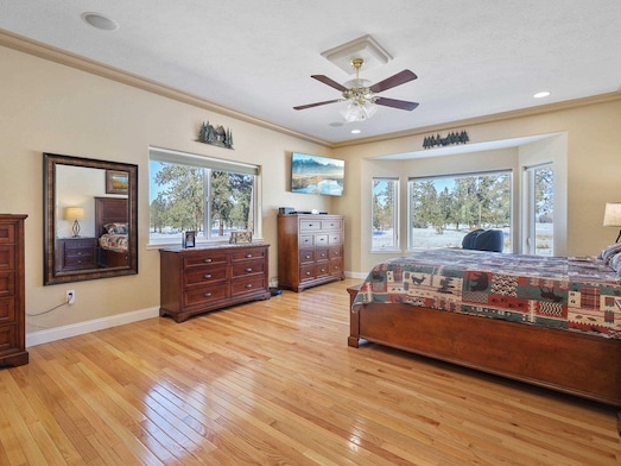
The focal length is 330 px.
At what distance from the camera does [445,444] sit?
175 centimetres

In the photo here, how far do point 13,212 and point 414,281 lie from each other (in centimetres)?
352

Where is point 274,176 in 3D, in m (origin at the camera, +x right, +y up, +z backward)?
(-0.59, 0.94, -5.43)

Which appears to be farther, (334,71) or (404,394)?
(334,71)

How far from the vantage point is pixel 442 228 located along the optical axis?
245 inches

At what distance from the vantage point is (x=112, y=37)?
2.73 m

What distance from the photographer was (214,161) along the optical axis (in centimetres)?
458

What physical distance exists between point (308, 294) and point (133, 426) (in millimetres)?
3351

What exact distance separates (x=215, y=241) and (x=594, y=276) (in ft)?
13.4

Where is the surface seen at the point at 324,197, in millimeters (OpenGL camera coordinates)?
(284, 708, -6590)

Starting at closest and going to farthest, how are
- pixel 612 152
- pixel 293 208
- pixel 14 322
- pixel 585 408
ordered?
pixel 585 408
pixel 14 322
pixel 612 152
pixel 293 208

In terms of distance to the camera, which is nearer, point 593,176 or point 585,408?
point 585,408

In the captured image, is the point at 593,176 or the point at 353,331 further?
the point at 593,176

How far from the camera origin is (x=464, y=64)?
3177 millimetres

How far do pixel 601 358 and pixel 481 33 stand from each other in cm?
250

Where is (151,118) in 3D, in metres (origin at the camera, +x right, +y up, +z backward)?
(-1.85, 1.33, -3.80)

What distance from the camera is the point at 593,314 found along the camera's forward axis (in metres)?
2.04

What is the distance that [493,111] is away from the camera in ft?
15.0

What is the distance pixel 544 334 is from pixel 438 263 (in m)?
0.88

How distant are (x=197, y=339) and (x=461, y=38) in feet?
11.7

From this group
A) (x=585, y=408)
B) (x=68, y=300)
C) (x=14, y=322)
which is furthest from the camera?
(x=68, y=300)

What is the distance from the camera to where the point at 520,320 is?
2.26m

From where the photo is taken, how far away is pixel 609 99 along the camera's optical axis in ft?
12.9
